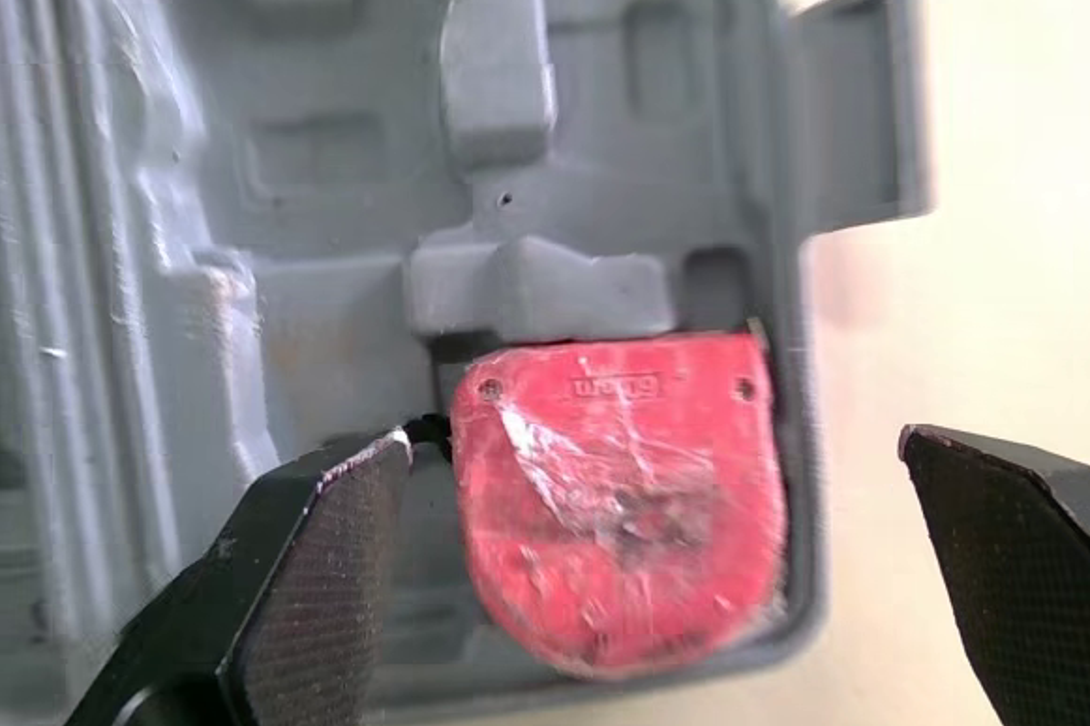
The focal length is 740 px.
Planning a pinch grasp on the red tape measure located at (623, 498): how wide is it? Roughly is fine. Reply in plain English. The red tape measure located at (623, 498): about 56 mm.
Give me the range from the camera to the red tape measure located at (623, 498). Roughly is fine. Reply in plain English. Maybe 125 mm.
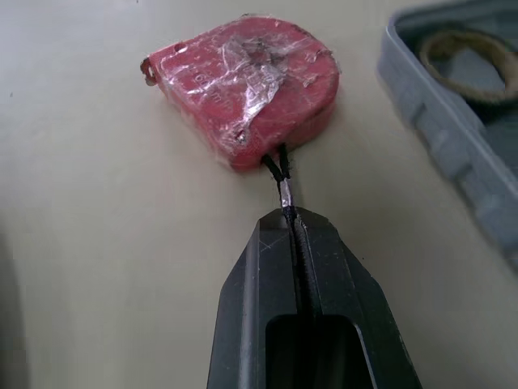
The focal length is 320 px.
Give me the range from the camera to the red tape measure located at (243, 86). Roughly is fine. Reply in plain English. Maybe 107 mm.
